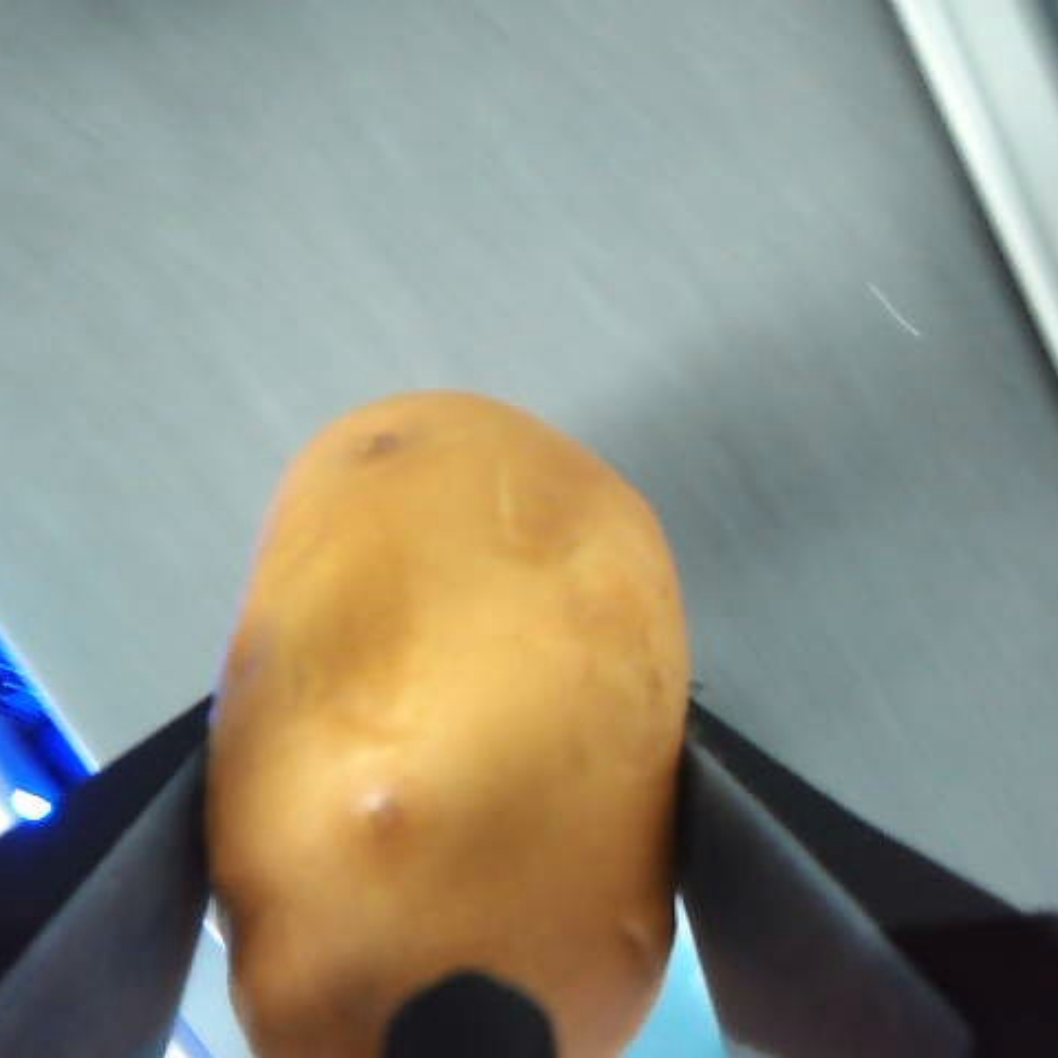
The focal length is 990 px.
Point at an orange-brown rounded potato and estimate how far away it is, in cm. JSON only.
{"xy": [450, 710], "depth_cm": 8.8}
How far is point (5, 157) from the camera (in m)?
0.33
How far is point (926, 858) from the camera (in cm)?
9.1
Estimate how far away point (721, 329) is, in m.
0.39
